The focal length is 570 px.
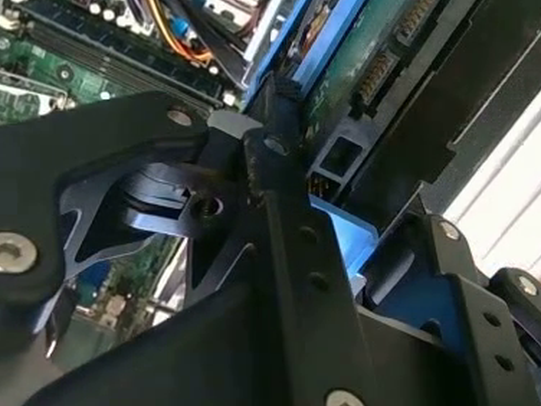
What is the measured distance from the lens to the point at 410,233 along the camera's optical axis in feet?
0.416

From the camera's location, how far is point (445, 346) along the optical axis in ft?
0.312

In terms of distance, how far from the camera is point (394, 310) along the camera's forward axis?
120 mm

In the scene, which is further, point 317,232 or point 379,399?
point 317,232

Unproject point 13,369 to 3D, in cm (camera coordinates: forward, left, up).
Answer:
(7.0, 3.0, -2.0)

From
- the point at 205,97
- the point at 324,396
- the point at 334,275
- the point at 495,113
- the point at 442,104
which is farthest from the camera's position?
the point at 205,97

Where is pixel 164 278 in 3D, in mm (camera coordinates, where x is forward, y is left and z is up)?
(384, 70, -49)

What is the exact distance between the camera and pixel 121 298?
47.0 centimetres

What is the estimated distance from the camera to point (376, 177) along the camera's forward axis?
0.124 m

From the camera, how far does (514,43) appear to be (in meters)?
0.104

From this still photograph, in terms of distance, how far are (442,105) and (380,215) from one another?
29 mm

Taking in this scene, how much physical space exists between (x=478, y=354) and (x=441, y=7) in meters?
0.063

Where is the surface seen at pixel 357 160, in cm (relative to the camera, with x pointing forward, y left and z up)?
(12.2, -1.9, 0.9)

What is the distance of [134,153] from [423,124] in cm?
5.8

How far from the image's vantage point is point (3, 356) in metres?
0.070

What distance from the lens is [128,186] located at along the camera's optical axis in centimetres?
10.6

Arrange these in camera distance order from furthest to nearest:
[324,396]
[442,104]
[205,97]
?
[205,97], [442,104], [324,396]

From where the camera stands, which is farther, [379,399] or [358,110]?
[358,110]

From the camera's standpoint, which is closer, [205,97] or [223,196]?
[223,196]

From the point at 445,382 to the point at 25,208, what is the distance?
66 millimetres

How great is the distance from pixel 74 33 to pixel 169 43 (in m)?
0.073

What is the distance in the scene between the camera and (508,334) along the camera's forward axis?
0.094 meters

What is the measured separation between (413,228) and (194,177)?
0.051 m
